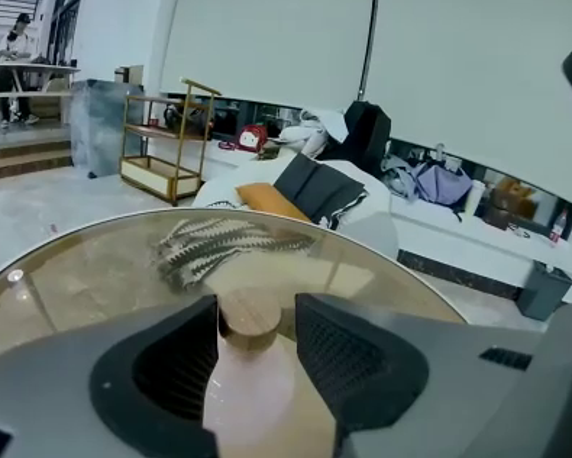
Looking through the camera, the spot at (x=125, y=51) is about 132.1 centimetres away.
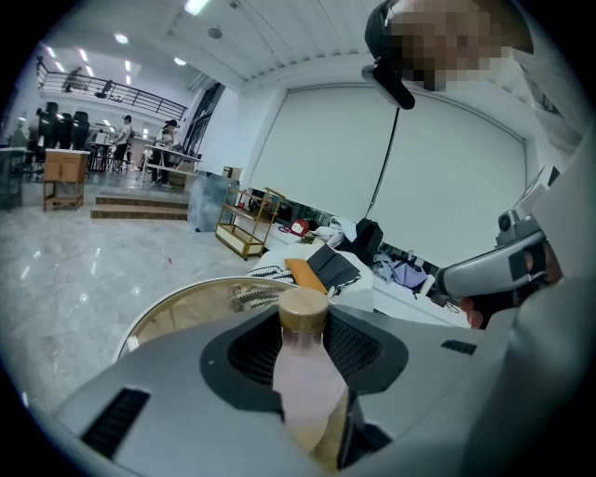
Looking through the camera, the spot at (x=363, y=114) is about 123.9 centimetres away.
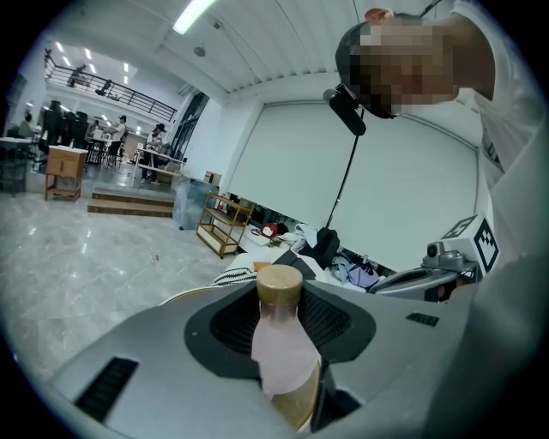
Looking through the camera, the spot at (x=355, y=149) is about 129.2 centimetres away.
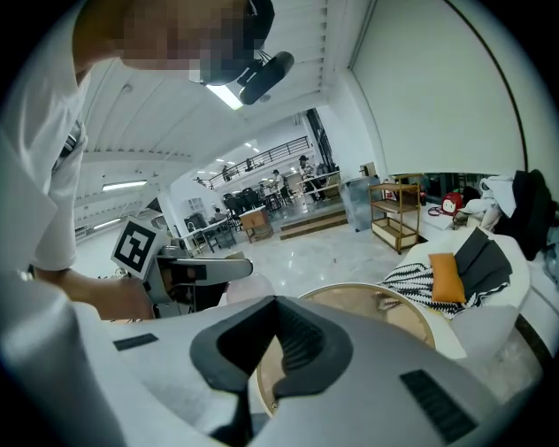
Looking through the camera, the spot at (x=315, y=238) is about 223.1 centimetres away.
